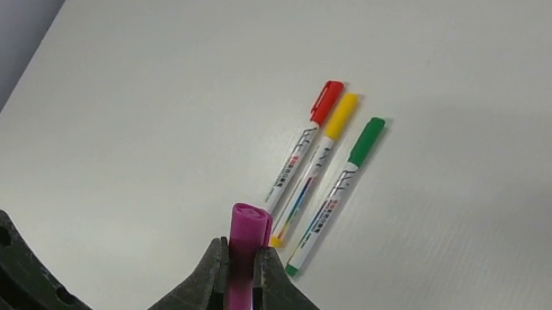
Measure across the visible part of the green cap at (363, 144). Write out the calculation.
Real span ≈ 4.0 cm
Edges: (353, 162), (379, 118)
Apparent span = √((379 - 353)² + (162 - 118)²) = 51 px
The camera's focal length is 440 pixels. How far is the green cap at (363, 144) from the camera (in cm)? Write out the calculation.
Depth = focal length · real span / apparent span = 440 · 4.0 / 51 = 34.5 cm
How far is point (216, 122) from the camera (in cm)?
43.3
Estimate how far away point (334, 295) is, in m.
0.326
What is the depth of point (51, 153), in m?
0.541
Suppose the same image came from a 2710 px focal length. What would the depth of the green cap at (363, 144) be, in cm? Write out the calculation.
Depth = focal length · real span / apparent span = 2710 · 4.0 / 51 = 212.5 cm
